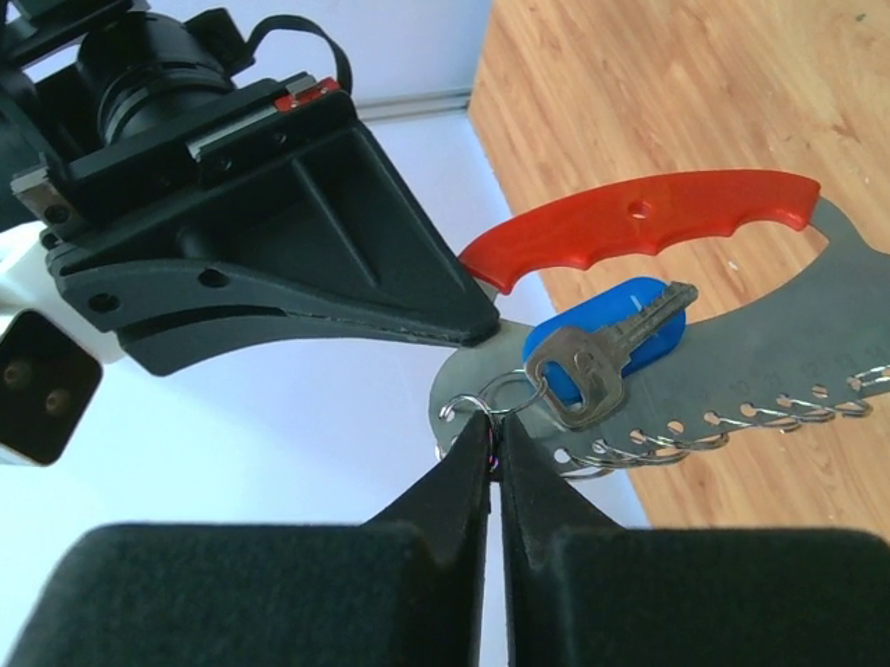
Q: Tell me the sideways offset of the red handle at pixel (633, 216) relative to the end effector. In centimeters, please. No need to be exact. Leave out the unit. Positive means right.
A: 4
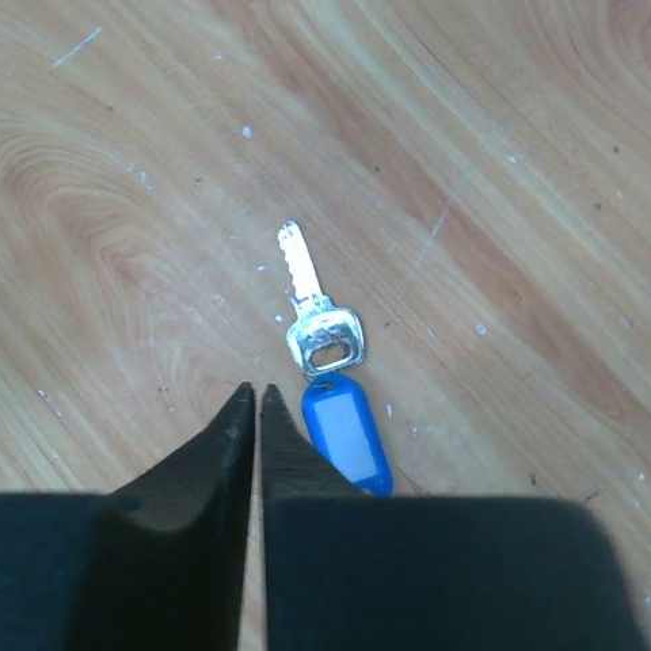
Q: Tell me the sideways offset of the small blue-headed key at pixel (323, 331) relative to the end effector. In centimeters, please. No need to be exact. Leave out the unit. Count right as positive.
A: 2
